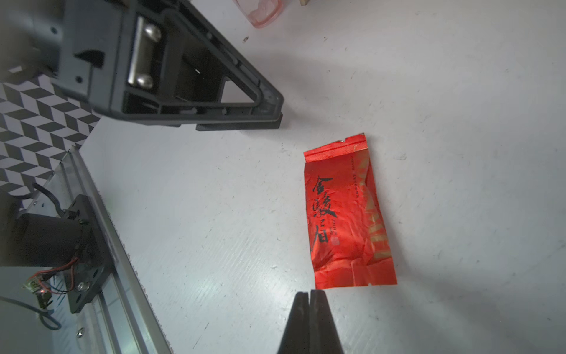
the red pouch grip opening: 5.0 cm
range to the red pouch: 13.1 cm
